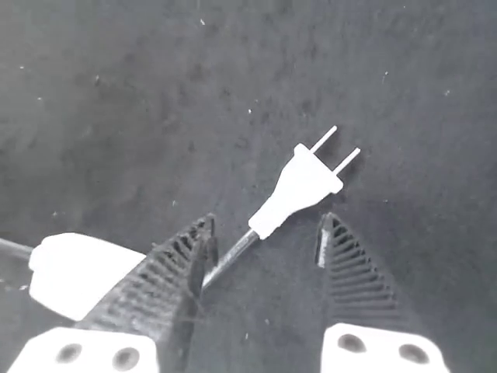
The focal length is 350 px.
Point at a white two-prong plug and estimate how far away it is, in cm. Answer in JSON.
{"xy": [302, 187], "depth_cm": 14.8}
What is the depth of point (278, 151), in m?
0.153
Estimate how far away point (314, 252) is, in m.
0.151
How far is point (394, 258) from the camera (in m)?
0.146
